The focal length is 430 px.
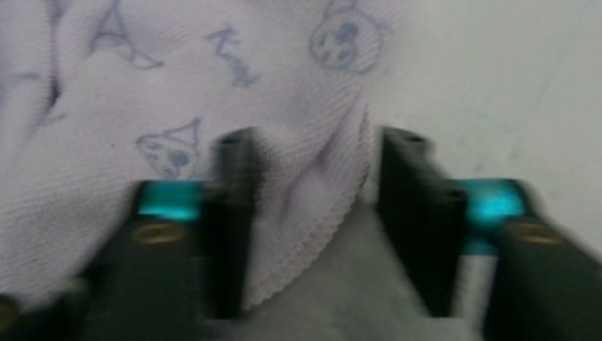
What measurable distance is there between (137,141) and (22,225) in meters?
0.030

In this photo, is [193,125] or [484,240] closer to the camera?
[484,240]

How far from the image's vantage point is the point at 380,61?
129mm

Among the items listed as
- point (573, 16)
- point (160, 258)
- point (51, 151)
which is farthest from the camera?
point (573, 16)

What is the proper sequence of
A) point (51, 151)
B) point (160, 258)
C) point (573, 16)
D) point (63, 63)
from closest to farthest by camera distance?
point (160, 258) → point (51, 151) → point (63, 63) → point (573, 16)

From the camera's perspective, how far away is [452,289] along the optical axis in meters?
0.073

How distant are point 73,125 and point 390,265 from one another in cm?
8.3

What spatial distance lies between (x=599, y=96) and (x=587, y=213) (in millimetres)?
37

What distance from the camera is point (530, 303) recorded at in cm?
5.9

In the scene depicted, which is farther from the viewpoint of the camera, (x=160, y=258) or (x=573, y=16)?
(x=573, y=16)

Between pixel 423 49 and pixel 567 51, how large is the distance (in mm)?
42

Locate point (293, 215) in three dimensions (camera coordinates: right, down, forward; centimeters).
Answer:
(-0.2, 1.0, 9.4)

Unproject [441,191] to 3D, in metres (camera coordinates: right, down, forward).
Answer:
(0.023, 0.003, 0.072)

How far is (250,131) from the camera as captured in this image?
3.74 inches

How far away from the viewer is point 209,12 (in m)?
0.123

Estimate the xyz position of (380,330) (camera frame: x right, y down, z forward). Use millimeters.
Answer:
(18, 36, 100)

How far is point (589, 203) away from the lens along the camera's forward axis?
0.361 feet

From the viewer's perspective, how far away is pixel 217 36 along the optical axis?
0.120m

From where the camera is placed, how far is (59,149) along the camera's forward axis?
0.303 feet

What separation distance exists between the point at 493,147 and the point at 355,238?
0.049 meters

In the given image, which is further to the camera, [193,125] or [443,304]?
[193,125]

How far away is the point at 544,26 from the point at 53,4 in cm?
15.4

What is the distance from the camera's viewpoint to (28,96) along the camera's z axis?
4.23 inches
